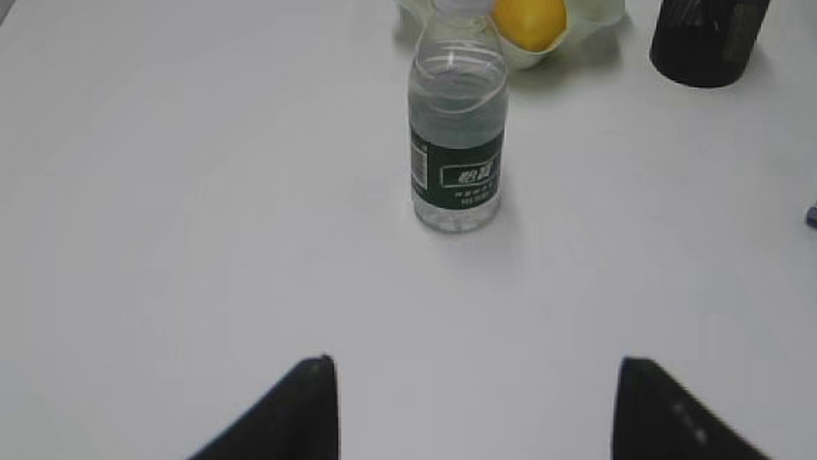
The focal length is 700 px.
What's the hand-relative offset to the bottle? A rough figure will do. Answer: 0 inches to the left, 0 inches up and 11 inches forward.
